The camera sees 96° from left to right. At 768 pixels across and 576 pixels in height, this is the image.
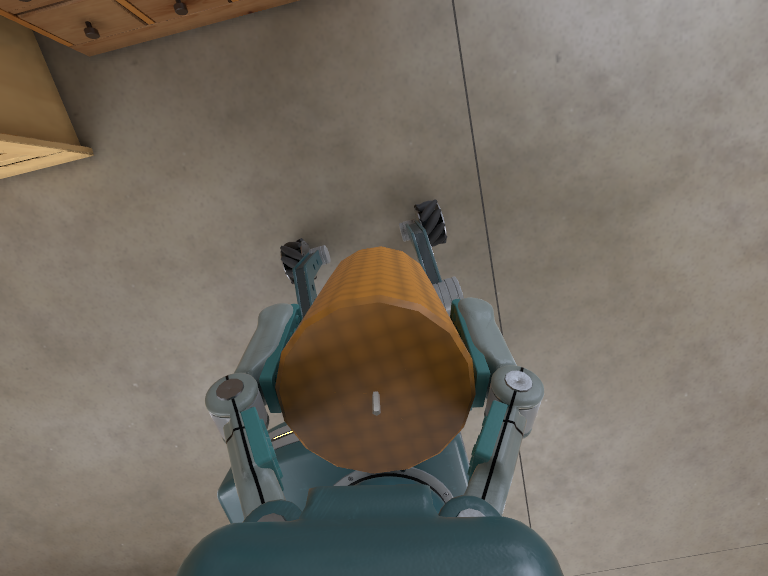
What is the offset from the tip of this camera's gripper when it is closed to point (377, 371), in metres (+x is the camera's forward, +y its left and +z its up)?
(-0.029, -0.001, -0.007)

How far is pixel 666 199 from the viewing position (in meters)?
1.128

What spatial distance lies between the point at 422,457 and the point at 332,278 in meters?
0.067

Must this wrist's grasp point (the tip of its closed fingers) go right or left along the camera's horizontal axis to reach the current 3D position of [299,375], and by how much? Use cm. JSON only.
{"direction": "left", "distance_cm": 1.9}

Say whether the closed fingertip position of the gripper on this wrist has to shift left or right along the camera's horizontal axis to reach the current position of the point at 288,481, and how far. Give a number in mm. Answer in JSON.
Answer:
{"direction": "left", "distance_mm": 105}

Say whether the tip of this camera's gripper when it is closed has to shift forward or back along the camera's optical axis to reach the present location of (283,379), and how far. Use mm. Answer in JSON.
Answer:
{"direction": "back", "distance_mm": 28}

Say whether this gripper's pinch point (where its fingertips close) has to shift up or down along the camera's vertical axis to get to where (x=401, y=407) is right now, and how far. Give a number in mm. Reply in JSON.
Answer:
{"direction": "down", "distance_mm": 18}

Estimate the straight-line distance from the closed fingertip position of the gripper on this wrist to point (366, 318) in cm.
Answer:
3.3

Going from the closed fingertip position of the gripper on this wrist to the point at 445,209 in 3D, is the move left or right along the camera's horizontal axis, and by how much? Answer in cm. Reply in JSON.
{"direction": "right", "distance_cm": 20.3}

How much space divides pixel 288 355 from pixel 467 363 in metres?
0.046

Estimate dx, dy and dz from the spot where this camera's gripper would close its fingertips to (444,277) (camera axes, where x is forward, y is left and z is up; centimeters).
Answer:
(107.3, -21.0, 5.0)

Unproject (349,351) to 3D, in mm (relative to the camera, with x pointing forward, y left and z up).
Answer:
(89, 9, -16)

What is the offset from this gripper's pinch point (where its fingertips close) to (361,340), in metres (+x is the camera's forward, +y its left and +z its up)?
(-0.031, 0.003, 0.001)

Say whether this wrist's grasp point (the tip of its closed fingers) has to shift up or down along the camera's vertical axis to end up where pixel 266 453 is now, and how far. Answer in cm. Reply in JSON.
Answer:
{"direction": "down", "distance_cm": 2.2}

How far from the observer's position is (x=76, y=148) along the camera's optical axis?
1.022 m

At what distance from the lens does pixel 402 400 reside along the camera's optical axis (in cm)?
9.3

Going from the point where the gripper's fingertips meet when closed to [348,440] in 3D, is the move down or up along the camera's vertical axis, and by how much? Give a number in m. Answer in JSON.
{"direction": "down", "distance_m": 0.028}

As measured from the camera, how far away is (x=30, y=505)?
143.5 cm

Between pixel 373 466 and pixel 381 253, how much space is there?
8.1cm

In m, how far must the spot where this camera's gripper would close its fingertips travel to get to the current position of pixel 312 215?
1.073
